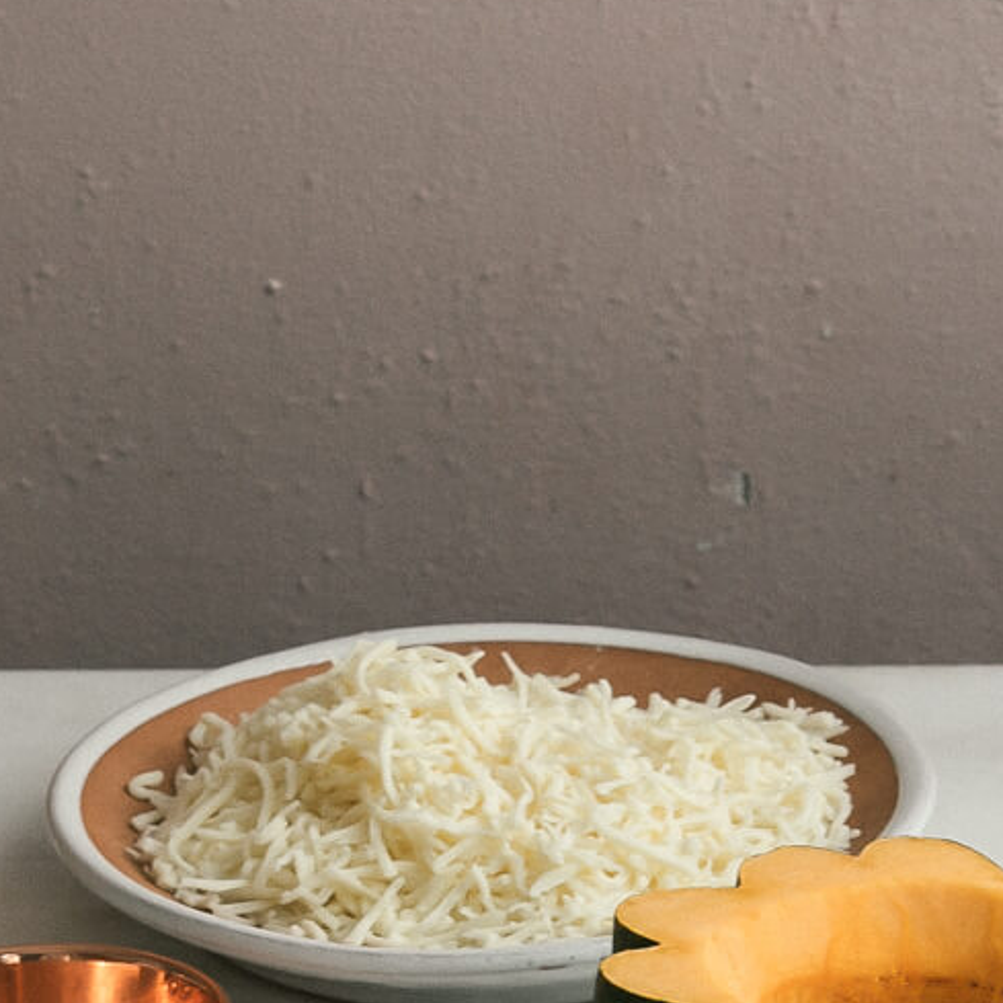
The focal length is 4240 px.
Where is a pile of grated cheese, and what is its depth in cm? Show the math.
Location: (480, 800)
Endpoints: (136, 823), (846, 778)
Apparent span = √((846 - 136)² + (823 - 778)²) = 711 px
Physical span ≈ 15.8 cm
Distance from the camera = focal length × physical span / apparent span = 4240 × 15.8 / 711 = 94.2 cm
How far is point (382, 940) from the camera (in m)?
0.902
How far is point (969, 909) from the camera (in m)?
0.817
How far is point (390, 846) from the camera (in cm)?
92.2
